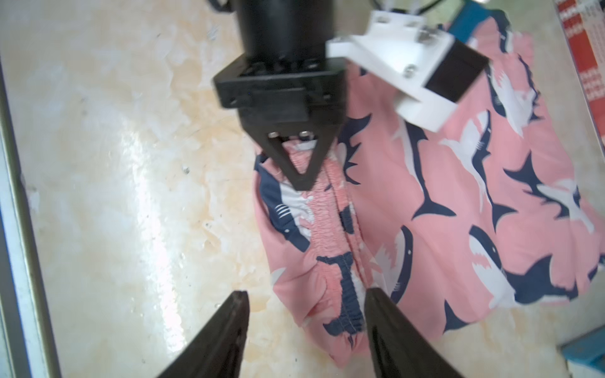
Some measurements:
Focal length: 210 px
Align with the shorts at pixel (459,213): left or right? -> That's right.
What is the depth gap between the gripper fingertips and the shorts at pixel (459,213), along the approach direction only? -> About 14.0 cm, forward only.
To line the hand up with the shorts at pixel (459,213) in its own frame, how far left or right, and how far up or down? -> Move 17.4 cm to the right and 4.4 cm down.
